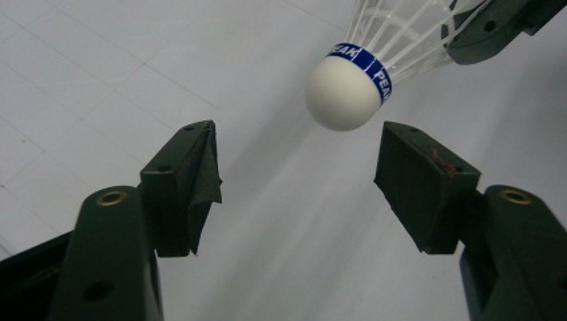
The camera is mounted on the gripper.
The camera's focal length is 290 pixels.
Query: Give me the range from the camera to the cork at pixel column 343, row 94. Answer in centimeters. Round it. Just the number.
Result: 9
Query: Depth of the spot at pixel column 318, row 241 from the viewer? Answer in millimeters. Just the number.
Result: 167
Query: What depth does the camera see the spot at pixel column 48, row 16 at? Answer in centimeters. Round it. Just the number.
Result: 23
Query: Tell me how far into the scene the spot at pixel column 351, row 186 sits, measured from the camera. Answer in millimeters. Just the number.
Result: 181
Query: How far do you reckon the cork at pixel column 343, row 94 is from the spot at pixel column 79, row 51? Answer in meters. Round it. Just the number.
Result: 0.23
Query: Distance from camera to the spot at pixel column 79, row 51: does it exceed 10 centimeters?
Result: yes
